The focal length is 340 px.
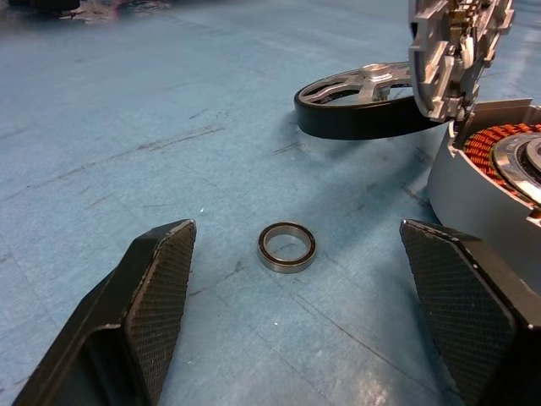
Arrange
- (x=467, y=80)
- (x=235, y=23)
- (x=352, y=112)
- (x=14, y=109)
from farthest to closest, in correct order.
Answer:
1. (x=235, y=23)
2. (x=14, y=109)
3. (x=352, y=112)
4. (x=467, y=80)

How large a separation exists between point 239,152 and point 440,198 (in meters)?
0.09

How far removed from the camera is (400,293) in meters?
0.10

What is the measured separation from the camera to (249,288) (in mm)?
104

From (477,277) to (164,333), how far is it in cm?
6.8

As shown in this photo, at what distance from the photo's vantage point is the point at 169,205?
13.2 cm

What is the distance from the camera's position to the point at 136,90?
215mm

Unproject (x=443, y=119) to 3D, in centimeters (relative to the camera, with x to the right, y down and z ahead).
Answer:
(5.6, -2.8, 10.7)

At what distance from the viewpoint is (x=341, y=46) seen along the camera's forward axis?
11.75 inches

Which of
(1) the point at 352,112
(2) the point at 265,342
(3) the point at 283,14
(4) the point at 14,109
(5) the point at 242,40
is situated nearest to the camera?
(2) the point at 265,342

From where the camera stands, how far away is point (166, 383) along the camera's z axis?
0.08 metres

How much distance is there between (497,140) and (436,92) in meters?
0.04

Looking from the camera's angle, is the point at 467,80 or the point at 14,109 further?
the point at 14,109

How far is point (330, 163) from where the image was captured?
0.16 meters

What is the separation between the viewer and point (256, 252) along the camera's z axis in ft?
0.38

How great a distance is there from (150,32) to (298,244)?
29.5cm

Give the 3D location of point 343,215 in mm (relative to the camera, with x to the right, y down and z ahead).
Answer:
(29, 4, 131)

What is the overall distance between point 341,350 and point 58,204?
11.8cm

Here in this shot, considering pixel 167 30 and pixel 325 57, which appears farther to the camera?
pixel 167 30

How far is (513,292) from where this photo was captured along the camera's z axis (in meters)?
0.06

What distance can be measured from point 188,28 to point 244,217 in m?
0.28

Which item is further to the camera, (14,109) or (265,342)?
(14,109)

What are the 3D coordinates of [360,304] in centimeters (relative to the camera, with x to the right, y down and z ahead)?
(2.7, 3.0, 10.0)
